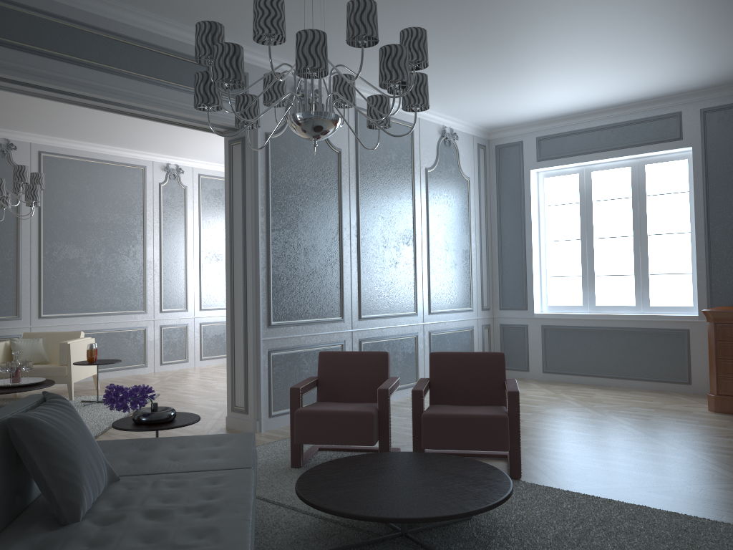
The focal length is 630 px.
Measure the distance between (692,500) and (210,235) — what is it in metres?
6.90

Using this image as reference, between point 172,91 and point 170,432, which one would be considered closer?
point 172,91

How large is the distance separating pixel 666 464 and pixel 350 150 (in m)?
3.33

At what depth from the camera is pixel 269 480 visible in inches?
133

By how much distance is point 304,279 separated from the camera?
494 centimetres

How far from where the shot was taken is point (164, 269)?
810cm

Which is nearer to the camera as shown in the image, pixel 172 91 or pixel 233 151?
pixel 172 91

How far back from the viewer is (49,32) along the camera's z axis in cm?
353

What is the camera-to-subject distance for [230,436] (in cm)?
285

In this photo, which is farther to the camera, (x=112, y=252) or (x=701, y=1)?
(x=112, y=252)

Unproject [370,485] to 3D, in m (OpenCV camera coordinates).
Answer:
(0.02, 0.88, 2.52)

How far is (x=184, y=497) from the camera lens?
2.02 metres

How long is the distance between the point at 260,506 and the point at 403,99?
1967 mm

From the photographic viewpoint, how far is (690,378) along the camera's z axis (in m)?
5.79

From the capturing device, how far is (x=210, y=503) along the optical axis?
1.95 meters

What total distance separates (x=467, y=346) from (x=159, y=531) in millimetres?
5229

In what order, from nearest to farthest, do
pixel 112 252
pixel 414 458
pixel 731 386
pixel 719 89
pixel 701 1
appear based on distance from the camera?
pixel 414 458 < pixel 701 1 < pixel 731 386 < pixel 719 89 < pixel 112 252

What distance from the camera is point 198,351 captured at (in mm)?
8437

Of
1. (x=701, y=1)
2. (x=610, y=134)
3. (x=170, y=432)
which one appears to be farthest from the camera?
(x=610, y=134)

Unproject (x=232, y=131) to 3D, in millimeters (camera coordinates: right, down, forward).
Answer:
(-978, -965, 4624)

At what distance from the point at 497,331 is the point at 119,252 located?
457 centimetres

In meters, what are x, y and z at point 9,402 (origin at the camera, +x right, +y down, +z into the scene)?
(-3.31, 1.29, 5.88)

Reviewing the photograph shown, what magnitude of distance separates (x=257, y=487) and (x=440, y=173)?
4.00 meters
